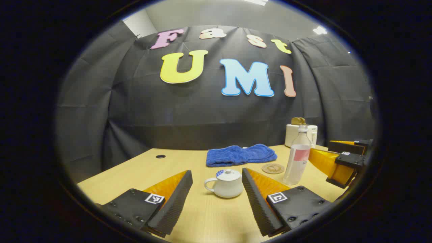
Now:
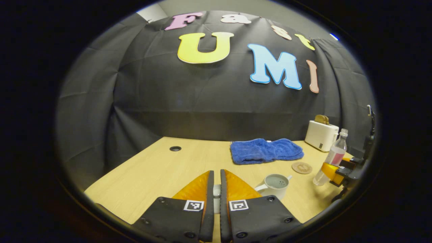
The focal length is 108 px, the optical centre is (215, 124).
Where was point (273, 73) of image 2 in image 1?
[244, 84]
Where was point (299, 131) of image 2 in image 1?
[278, 136]
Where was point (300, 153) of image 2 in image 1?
[273, 155]
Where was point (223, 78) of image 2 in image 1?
[199, 94]
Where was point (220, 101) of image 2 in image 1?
[197, 115]
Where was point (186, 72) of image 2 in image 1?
[168, 91]
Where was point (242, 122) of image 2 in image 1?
[218, 131]
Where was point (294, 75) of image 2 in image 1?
[265, 83]
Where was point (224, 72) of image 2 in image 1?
[200, 88]
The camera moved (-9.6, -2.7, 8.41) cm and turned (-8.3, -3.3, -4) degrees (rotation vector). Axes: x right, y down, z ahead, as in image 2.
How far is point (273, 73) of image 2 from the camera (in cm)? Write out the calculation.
Match in image 1: (244, 84)
Lens distortion: too large to triangulate
Depth ≈ 52.4 cm
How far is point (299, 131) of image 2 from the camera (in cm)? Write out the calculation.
Match in image 1: (278, 136)
Lens distortion: too large to triangulate
Depth ≈ 60.0 cm
